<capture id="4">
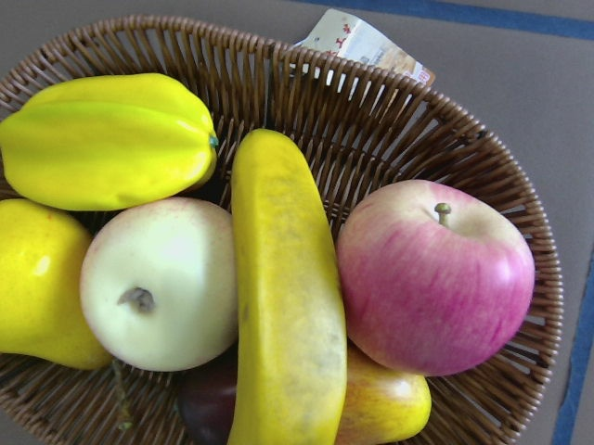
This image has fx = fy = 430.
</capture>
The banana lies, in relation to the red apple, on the left side of it in the image.
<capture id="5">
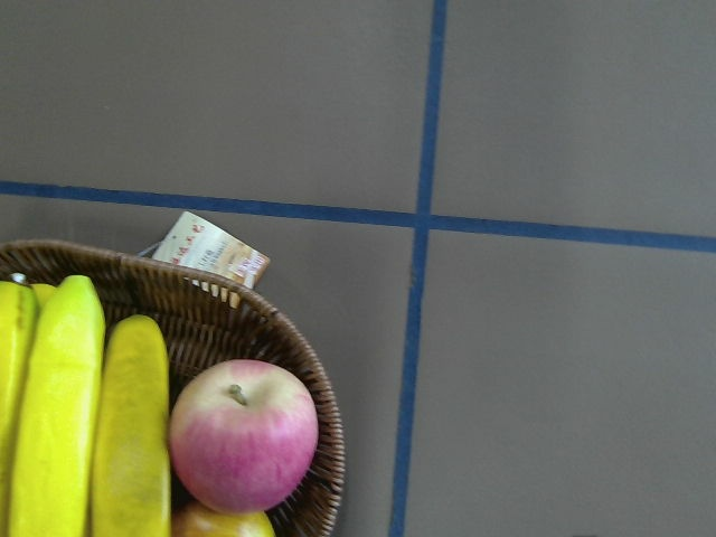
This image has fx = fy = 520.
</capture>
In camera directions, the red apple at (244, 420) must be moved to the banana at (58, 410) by 9 centimetres left, 1 centimetre up and 1 centimetre back.
